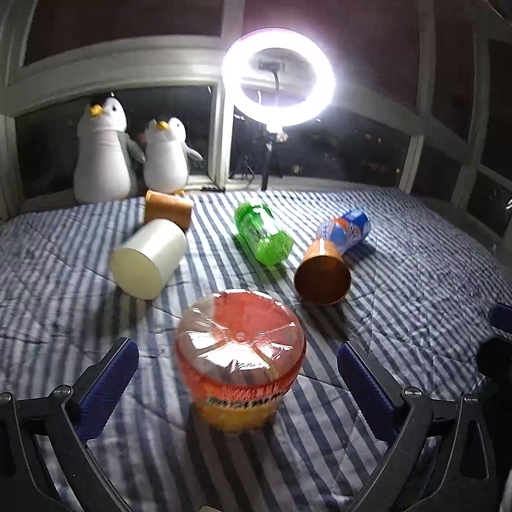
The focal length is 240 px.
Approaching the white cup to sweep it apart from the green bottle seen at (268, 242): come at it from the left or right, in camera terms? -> Right.
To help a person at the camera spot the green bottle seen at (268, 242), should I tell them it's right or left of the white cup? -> Right.
